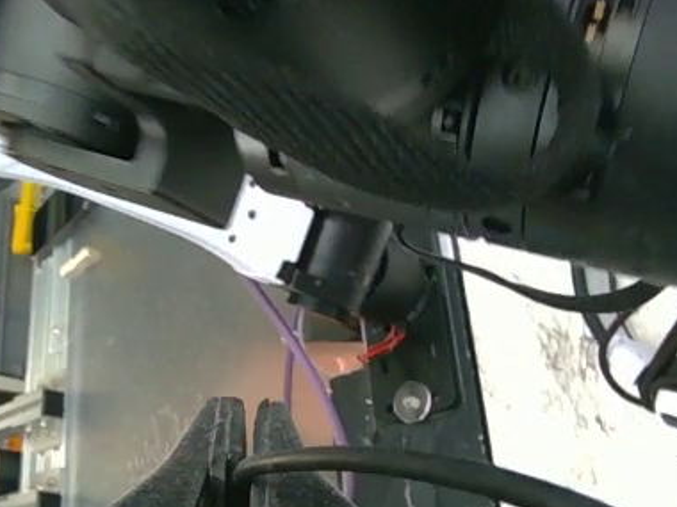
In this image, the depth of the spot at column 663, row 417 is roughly 384 mm.
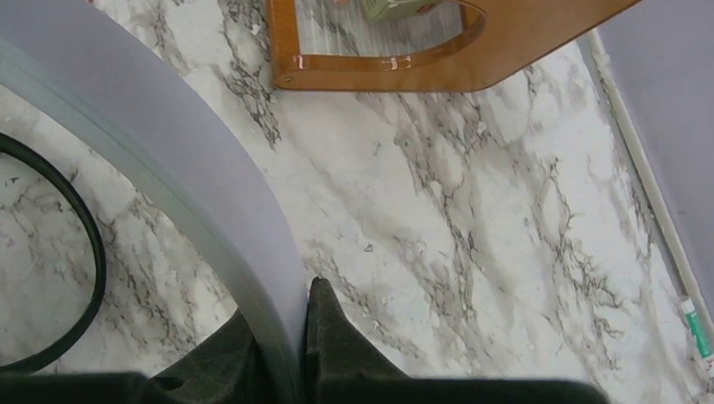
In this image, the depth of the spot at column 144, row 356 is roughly 301 mm.
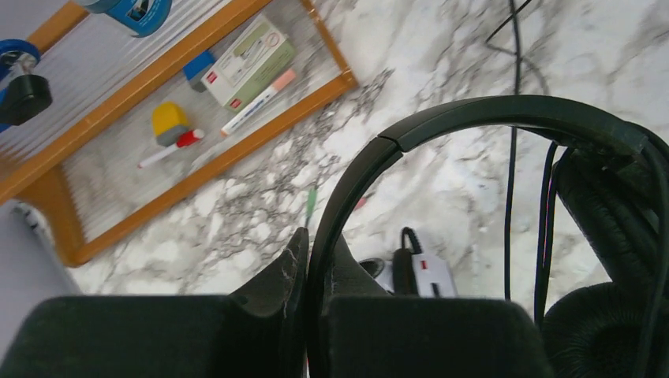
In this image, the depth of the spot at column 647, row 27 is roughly 333 mm.
